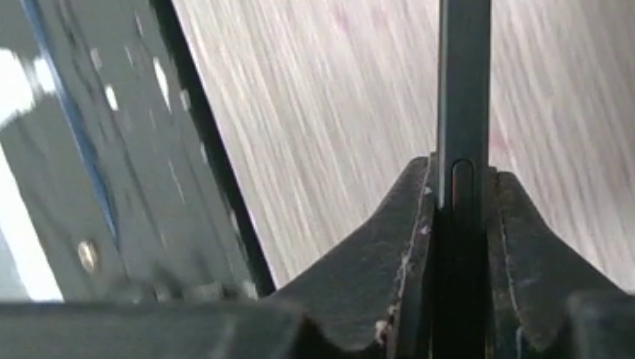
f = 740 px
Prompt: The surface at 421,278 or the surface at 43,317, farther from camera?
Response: The surface at 421,278.

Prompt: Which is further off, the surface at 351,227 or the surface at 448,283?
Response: The surface at 351,227.

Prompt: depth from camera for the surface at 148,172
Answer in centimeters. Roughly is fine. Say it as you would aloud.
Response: Thirty-three centimetres.

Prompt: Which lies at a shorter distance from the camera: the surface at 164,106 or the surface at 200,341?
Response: The surface at 200,341.

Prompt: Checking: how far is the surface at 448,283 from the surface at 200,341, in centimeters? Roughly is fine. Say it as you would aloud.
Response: Seven centimetres.

